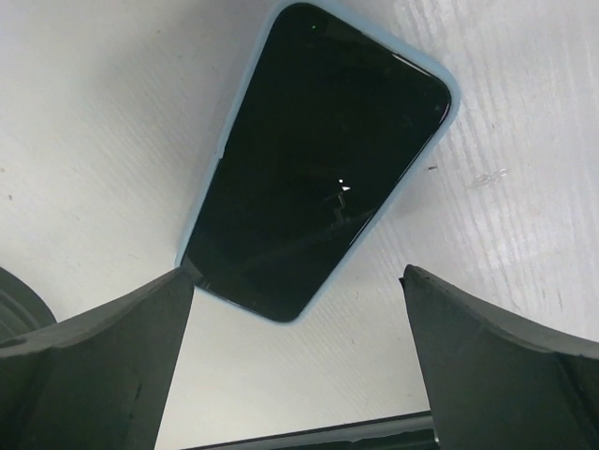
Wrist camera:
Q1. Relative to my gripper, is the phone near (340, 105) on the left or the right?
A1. right

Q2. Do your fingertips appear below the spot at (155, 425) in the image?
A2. no

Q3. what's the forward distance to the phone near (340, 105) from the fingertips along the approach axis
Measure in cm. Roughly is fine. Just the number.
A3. 4

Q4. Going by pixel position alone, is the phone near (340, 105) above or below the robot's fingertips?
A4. above

